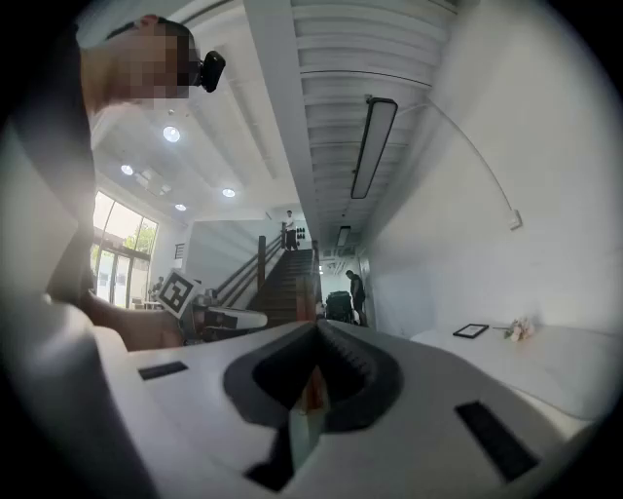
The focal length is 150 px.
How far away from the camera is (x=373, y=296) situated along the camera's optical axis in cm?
322.4

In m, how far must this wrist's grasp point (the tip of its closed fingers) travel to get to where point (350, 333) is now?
0.037

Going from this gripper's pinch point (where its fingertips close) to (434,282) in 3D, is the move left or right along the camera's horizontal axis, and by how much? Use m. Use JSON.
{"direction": "right", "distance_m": 1.201}

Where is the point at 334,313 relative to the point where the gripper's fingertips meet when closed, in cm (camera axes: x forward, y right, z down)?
(333.4, 46.3, 157.0)

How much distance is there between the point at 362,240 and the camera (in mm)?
3937

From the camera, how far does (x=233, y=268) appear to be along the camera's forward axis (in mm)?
2460

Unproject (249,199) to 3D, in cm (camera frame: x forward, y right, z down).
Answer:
(600.2, -294.0, -215.6)

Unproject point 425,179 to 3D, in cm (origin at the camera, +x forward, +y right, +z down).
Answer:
(120.4, 111.5, -69.1)

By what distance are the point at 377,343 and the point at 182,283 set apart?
0.282 m

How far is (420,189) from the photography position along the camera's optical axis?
1332mm

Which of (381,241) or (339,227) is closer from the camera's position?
(381,241)

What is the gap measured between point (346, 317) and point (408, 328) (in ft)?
6.175

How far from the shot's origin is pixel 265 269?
3.656m

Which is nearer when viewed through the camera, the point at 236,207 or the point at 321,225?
the point at 321,225

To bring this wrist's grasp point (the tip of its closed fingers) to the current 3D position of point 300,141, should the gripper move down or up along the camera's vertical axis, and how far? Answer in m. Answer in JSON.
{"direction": "up", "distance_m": 1.040}

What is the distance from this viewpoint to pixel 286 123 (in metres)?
0.977

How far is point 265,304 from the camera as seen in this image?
272.2cm

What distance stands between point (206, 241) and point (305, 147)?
6.044 ft

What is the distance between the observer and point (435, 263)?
1.205 meters

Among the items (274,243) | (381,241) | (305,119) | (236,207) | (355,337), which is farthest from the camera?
(236,207)

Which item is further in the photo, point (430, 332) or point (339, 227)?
point (339, 227)

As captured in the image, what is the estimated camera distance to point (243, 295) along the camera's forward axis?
8.650 feet

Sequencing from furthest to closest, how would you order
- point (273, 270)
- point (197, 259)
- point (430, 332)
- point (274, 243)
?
point (274, 243) > point (273, 270) > point (197, 259) > point (430, 332)

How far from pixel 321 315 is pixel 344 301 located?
1.001 meters

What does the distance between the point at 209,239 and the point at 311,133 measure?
199.9cm

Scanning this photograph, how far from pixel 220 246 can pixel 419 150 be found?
3.031 metres

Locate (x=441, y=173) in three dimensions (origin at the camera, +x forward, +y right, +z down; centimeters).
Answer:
(97.6, 110.7, -65.3)
